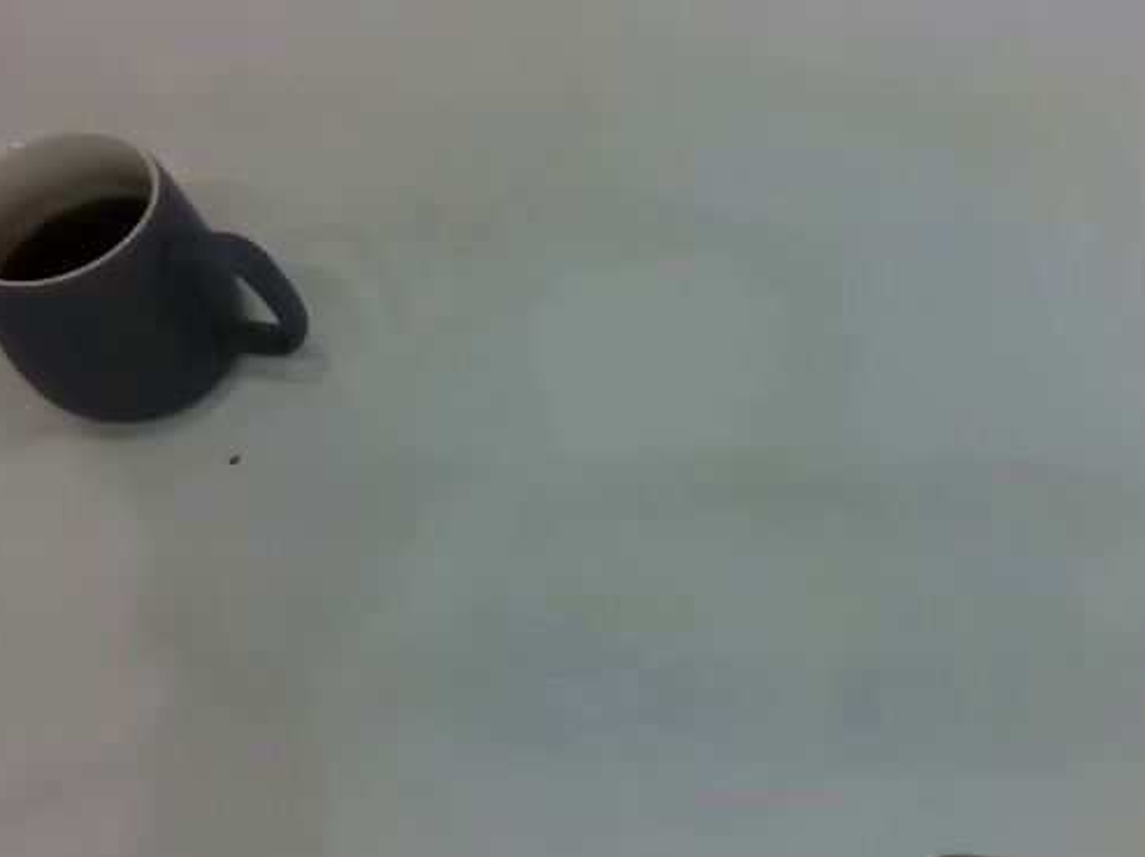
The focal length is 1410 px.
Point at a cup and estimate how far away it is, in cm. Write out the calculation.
Location: (98, 289)
Edge pixels: (14, 367), (196, 212)
Size in pixels = √((196 - 14)² + (367 - 212)²) = 239 px
Real size ≈ 9.4 cm
Distance from the camera = focal length · real size / size in pixels = 1410 · 9.4 / 239 = 55.5 cm
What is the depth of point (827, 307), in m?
0.61
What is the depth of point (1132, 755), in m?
0.50
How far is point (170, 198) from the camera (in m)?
0.53
